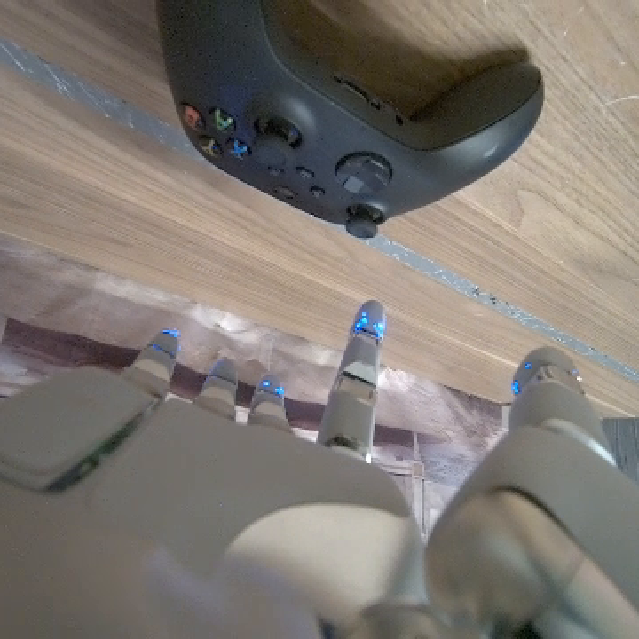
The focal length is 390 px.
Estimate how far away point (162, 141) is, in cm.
24.2
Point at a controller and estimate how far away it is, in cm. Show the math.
Pixel: (286, 125)
Endpoints: (169, 81), (498, 164)
Apparent span = sqrt((498 - 169)**2 + (164 - 81)**2) = 339 px
True span ~ 13.6 cm
Distance = focal length * true span / apparent span = 390 * 13.6 / 339 = 15.6 cm
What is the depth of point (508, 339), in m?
0.46
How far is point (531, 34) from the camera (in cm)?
15.5
